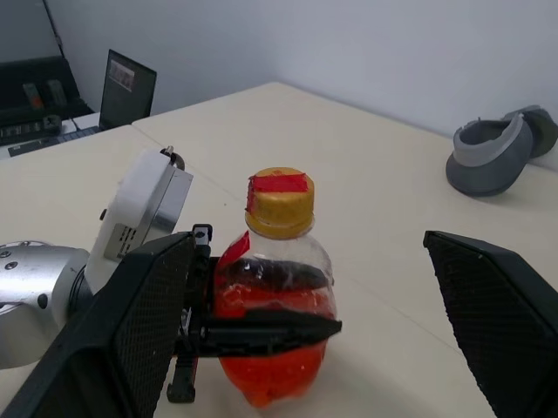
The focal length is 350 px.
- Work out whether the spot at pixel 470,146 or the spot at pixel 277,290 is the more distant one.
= spot at pixel 470,146
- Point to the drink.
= 271,367
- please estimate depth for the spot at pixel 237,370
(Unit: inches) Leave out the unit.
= 7.6
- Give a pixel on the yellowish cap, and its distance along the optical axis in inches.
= 281,200, 5.7 inches
